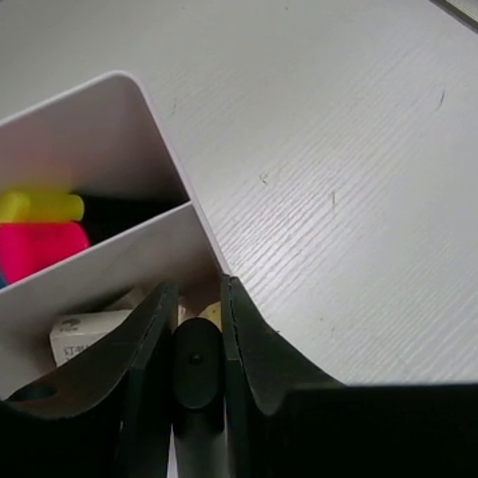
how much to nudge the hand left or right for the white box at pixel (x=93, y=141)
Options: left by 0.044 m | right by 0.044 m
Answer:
left by 0.044 m
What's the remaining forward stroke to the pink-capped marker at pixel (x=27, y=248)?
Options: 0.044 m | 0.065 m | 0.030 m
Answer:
0.044 m
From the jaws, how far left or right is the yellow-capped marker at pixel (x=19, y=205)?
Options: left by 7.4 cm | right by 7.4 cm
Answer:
left by 7.4 cm
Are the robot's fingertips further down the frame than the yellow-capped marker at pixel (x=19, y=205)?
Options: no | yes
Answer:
yes
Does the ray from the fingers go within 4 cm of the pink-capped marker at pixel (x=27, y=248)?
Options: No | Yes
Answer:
No
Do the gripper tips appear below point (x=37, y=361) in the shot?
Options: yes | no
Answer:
no
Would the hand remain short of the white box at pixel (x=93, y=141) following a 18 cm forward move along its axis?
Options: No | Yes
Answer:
No
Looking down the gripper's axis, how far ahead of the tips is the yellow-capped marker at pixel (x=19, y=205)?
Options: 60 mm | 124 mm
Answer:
60 mm
